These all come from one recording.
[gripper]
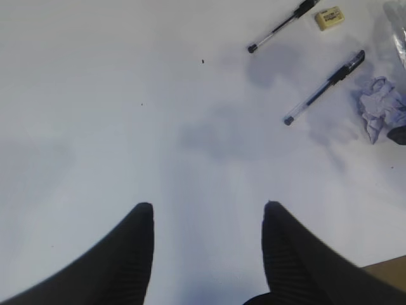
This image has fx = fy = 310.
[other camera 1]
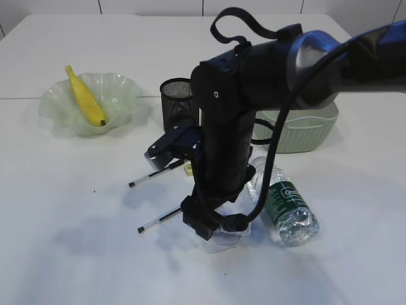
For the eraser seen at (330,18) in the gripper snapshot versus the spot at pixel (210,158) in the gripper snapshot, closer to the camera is the spot at pixel (210,158) in the gripper snapshot.
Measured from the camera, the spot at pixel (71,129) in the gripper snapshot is 32.3 cm away.
